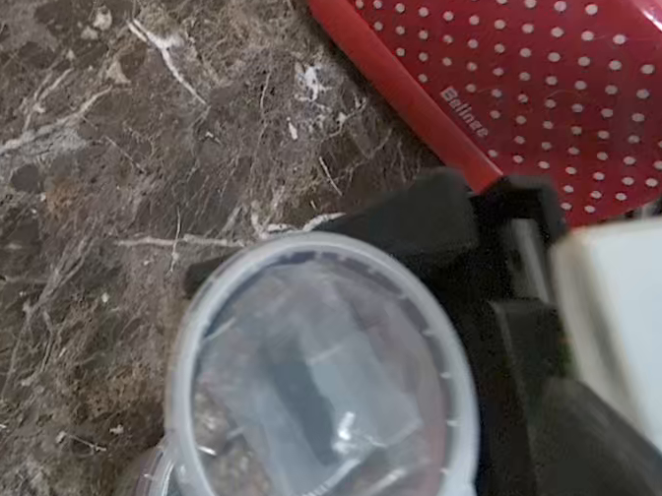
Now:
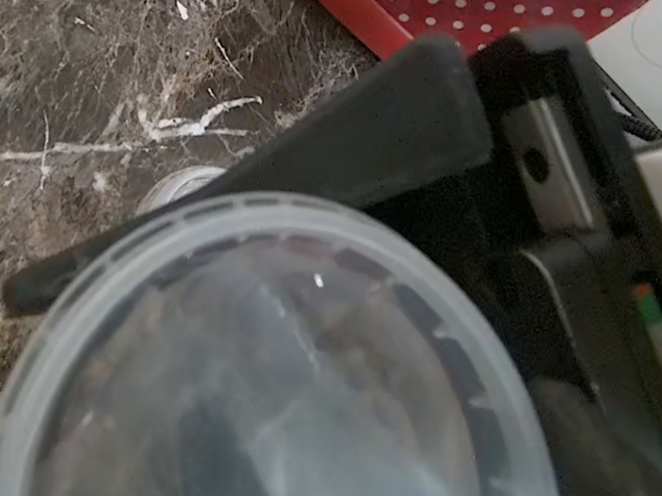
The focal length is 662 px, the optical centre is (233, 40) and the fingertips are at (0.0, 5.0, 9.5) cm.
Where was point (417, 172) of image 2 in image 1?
[430, 244]
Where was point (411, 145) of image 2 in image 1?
[426, 228]
